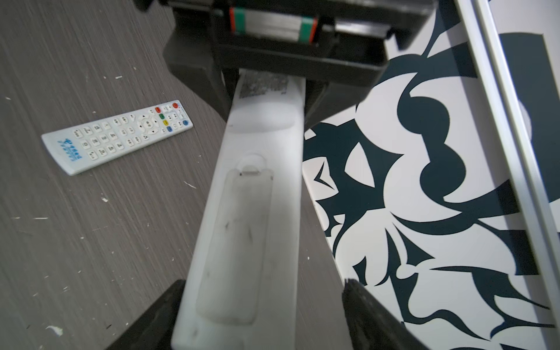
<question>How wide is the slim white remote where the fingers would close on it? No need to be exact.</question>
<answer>5 centimetres</answer>
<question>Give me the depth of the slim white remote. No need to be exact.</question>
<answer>24 centimetres</answer>
